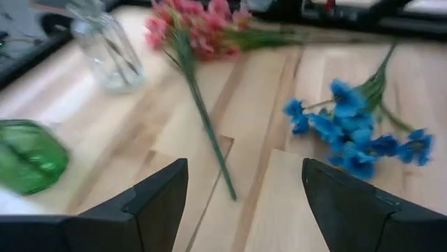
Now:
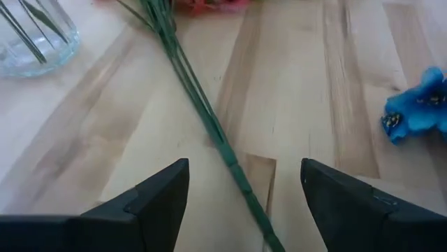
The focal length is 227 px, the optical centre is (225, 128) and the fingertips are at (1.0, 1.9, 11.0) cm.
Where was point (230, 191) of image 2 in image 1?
[210, 152]
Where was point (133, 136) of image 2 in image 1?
[168, 125]
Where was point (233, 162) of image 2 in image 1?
[213, 139]
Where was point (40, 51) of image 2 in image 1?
[126, 79]
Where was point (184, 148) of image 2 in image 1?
[192, 131]
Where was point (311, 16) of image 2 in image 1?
[277, 63]
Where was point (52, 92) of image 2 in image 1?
[129, 102]
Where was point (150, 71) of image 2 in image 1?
[179, 93]
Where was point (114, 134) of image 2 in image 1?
[158, 123]
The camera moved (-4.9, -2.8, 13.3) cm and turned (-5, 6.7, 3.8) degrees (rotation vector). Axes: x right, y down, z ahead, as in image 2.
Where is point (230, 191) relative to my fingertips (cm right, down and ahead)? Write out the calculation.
In image 1: (210, 152)
Lens distortion: small
With the camera's turn undone = (210, 152) rotated by (5, -6.7, -3.8) degrees = (184, 134)
Parallax in y = 134 − 191 = -57 px
Pixels from centre = 134 − 128 = 6 px
Depth = (focal length × move down − pixels from centre × move ahead) ÷ parallax = (227 × (-2.8) − 6 × 13.3) ÷ (-57) = (-635.6 − 79.8) ÷ (-57) = -715.4 ÷ (-57) = 12.6 cm
Right of the camera = (x − centre x) × depth ÷ focal length = (230 − 225) × 12.6 ÷ 227 = 0.3 cm
Down from the camera = (y − centre y) × depth ÷ focal length = (191 − 128) × 12.6 ÷ 227 = 3.5 cm
Offset = (right, down, depth) − fingertips = (0.3, 3.5, 12.6) − (1.0, 1.9, 11.0) = (-0.7, 1.6, 1.6) cm
Between the fingers? no
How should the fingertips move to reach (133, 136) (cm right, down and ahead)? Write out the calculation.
In image 1: (168, 125)
Lens distortion: small
With the camera's turn undone = (168, 125) rotated by (5, -6.7, -3.8) degrees = (138, 109)
Parallax in y = 109 − 136 = -27 px
Pixels from centre = 109 − 128 = -19 px
Depth = (focal length × move down − pixels from centre × move ahead) ÷ parallax = (227 × (-2.8) − (-19) × 13.3) ÷ (-27) = (-635.6 − (-252.7)) ÷ (-27) = -382.9 ÷ (-27) = 14.2 cm
Right of the camera = (x − centre x) × depth ÷ focal length = (133 − 225) × 14.2 ÷ 227 = -5.8 cm
Down from the camera = (y − centre y) × depth ÷ focal length = (136 − 128) × 14.2 ÷ 227 = 0.5 cm
Offset = (right, down, depth) − fingertips = (-5.8, 0.5, 14.2) − (1.0, 1.9, 11.0) = (-6.8, -1.4, 3.2) cm
Between the fingers? no
